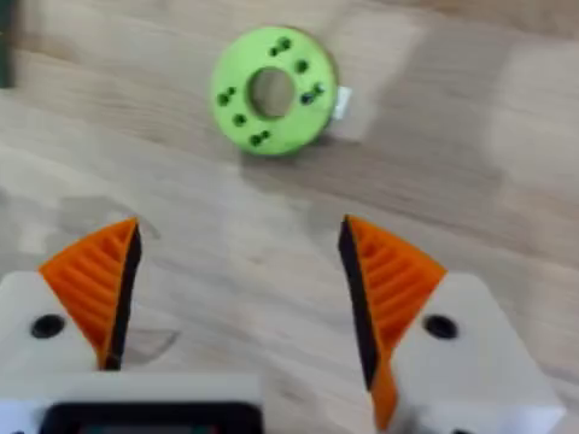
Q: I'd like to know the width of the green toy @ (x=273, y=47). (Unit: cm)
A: 8.9
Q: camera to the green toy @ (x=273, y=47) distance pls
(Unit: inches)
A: 11.9
